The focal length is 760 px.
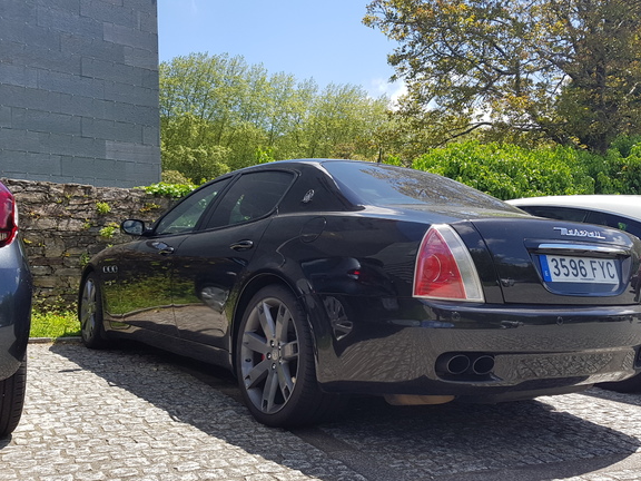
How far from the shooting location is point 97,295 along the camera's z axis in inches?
257

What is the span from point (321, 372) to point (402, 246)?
2.45ft

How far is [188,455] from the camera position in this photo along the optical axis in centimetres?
356

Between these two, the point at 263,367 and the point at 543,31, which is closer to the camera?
the point at 263,367

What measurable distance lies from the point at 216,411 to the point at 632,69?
849 inches

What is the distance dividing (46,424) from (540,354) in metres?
2.57

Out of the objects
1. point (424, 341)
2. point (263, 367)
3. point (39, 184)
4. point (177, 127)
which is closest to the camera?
point (424, 341)

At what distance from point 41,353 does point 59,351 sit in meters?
0.17

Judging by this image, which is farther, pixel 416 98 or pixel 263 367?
pixel 416 98

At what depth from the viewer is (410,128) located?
28.9m

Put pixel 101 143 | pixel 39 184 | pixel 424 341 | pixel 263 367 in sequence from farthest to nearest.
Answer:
1. pixel 101 143
2. pixel 39 184
3. pixel 263 367
4. pixel 424 341

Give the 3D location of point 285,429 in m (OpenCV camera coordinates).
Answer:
(-0.18, 0.99, 4.01)

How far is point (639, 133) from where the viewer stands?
881 inches

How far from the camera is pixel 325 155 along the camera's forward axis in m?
60.6

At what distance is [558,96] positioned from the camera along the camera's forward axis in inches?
952

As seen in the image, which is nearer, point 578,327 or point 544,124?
point 578,327

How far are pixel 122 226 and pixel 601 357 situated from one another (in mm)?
3820

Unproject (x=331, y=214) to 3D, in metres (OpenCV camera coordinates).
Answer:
(0.06, -0.14, 4.03)

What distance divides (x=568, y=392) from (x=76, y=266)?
257 inches

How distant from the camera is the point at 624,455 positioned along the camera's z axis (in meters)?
3.80

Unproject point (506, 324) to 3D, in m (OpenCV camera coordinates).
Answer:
(0.84, 0.38, 3.42)

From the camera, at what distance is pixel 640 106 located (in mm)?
22685

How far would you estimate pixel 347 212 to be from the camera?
3977 millimetres
